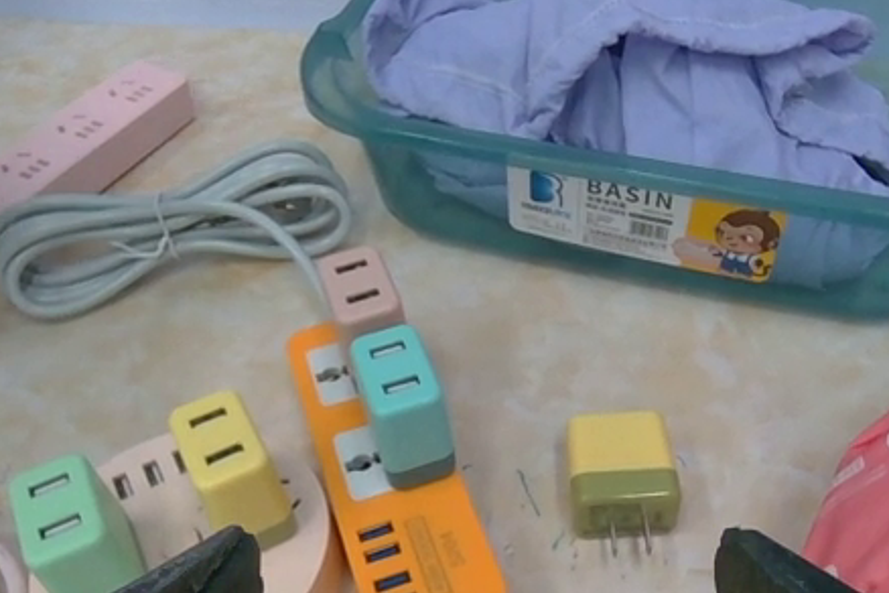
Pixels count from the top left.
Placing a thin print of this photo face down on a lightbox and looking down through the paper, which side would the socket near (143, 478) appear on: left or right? right
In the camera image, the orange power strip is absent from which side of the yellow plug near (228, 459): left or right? left
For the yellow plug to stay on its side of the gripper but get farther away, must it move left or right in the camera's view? left
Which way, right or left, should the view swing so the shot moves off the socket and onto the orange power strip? right
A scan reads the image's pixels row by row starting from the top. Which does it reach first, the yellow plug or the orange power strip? the yellow plug
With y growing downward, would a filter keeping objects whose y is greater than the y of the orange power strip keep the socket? no
